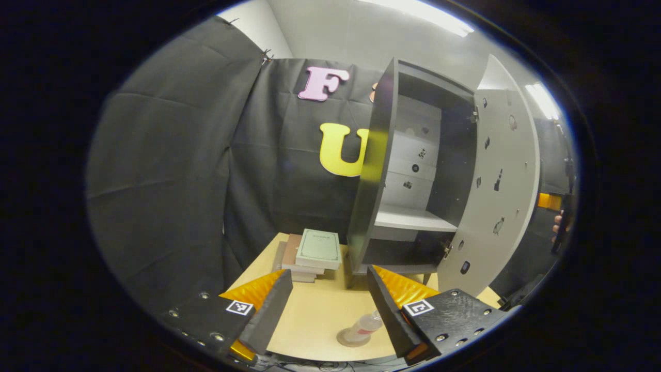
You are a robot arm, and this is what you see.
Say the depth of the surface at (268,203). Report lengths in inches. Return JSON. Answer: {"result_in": 37.0}
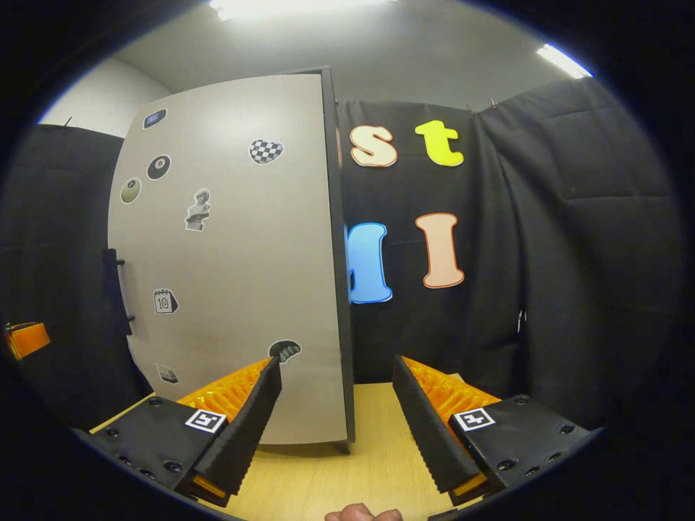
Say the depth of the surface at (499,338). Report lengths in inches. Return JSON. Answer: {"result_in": 27.2}
